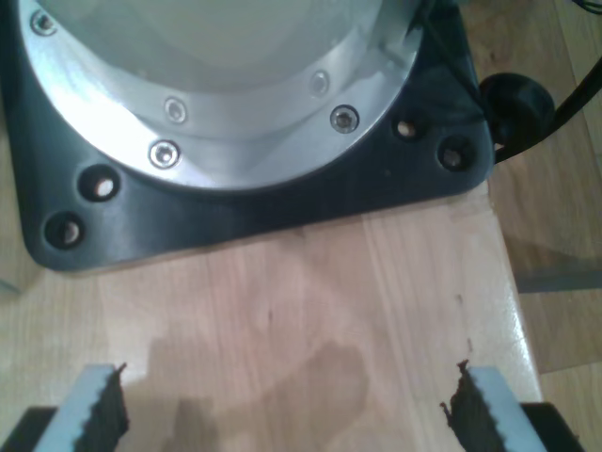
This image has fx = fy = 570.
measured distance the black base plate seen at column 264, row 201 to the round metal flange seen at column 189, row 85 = 5 centimeters
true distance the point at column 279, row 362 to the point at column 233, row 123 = 7 centimeters
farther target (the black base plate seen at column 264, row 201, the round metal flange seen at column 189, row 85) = the black base plate
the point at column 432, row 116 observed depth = 18 centimeters
